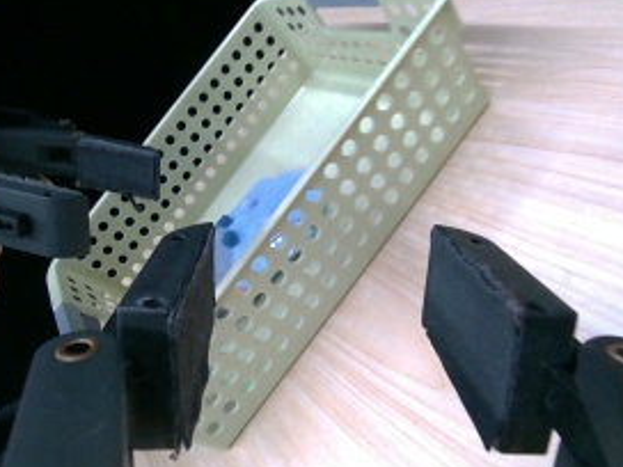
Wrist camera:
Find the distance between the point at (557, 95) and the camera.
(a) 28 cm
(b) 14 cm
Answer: (a) 28 cm
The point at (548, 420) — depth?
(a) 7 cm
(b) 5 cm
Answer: (a) 7 cm
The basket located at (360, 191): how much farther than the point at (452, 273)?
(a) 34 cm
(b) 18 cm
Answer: (b) 18 cm
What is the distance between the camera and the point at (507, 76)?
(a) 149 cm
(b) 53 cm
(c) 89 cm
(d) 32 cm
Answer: (d) 32 cm
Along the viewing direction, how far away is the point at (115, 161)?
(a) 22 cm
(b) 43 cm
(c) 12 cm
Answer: (a) 22 cm
